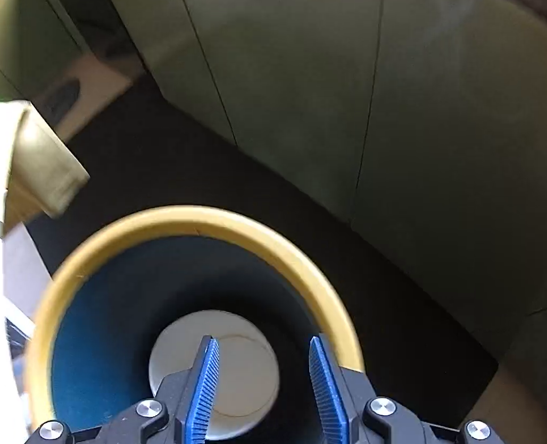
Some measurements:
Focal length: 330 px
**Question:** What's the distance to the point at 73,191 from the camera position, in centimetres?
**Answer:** ~52.5 cm

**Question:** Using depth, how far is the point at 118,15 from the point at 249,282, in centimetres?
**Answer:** ~98.2 cm

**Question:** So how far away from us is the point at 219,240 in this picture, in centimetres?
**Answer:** ~22.9 cm

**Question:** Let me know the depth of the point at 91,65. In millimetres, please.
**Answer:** ~1499 mm

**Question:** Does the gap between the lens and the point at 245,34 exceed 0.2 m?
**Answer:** yes

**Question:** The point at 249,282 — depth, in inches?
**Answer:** ~9.9 in

